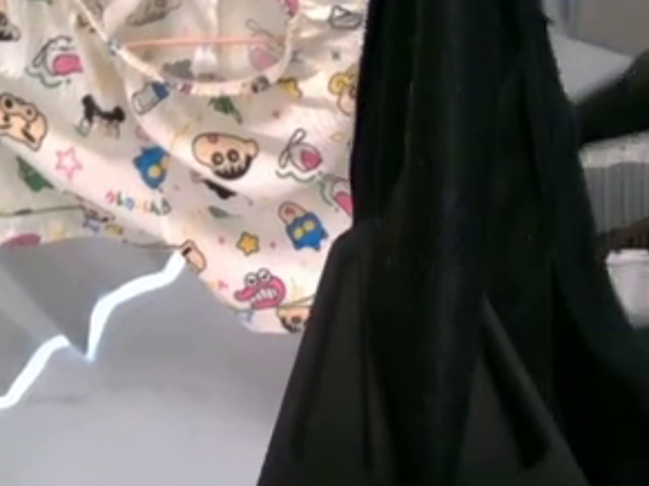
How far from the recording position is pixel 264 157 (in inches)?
24.77

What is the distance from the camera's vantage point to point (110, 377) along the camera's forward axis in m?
1.500

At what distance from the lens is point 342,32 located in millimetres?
541

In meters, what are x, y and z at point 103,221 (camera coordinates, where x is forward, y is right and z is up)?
(0.761, -0.232, 0.022)

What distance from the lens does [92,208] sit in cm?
73.9

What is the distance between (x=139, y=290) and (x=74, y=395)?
0.835 ft

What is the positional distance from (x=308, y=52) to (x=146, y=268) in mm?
1078

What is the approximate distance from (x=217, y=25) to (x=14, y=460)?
3.835 ft

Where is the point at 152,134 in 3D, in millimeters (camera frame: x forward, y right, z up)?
(616, -145, 91)

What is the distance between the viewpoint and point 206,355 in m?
1.494

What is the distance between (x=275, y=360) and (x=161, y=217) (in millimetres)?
779

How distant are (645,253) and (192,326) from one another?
96.2cm

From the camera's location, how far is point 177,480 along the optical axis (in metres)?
1.339

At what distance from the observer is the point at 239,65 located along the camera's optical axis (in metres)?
0.580

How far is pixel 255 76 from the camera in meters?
0.568

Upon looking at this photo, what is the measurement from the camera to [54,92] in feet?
2.075

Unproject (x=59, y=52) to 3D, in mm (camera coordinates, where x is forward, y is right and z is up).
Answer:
(595, -217, 156)

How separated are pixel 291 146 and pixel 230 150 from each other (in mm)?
55
